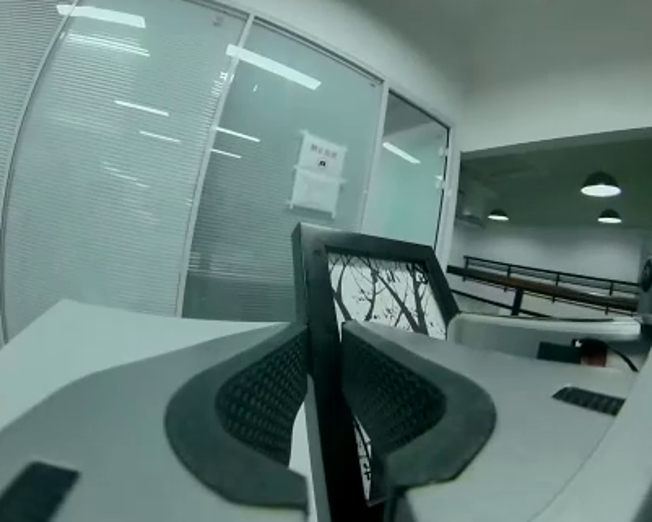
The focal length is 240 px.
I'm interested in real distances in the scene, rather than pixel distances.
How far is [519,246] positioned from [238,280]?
25.441ft

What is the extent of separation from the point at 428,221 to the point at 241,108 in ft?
6.539

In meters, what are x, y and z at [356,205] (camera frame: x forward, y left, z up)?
(1.793, -0.234, 0.410)

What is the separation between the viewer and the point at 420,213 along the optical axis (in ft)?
7.545

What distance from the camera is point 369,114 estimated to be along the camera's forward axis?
1.669m

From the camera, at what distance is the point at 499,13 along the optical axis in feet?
4.946

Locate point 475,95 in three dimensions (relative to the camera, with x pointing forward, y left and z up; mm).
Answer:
(2103, -1726, 1793)

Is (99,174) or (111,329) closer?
(111,329)

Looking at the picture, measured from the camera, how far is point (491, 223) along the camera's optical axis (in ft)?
22.425

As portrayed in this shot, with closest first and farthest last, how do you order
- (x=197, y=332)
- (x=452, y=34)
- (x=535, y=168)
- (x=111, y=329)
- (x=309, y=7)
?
(x=111, y=329) < (x=197, y=332) < (x=309, y=7) < (x=452, y=34) < (x=535, y=168)

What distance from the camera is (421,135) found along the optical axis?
2076 mm

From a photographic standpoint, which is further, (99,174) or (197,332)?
(99,174)

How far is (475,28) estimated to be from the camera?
73.84 inches

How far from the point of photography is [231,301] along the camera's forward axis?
1501 millimetres

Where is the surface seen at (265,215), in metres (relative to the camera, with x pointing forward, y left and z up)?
(1.478, 0.375, 0.276)

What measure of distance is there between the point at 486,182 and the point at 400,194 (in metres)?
5.884

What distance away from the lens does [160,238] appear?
1214 millimetres

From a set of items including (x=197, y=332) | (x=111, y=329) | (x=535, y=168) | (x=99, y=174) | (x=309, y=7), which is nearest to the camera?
(x=111, y=329)

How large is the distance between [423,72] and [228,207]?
2231 millimetres

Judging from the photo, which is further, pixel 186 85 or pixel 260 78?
pixel 260 78

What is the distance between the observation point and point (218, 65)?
3.598 ft

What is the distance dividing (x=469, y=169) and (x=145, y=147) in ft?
21.084

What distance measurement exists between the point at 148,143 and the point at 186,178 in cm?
28.7
